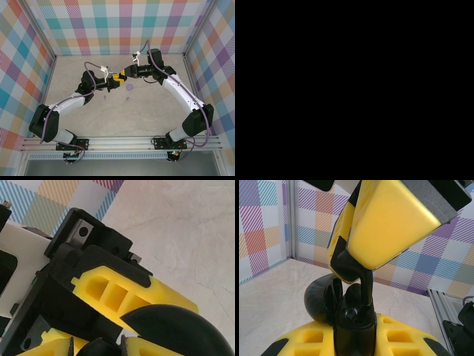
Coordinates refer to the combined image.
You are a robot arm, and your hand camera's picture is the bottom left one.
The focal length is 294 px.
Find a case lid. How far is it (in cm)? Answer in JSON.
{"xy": [178, 337], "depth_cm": 9.0}
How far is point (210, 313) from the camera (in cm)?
41.2
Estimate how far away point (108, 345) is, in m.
0.085
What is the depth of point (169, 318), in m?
0.094
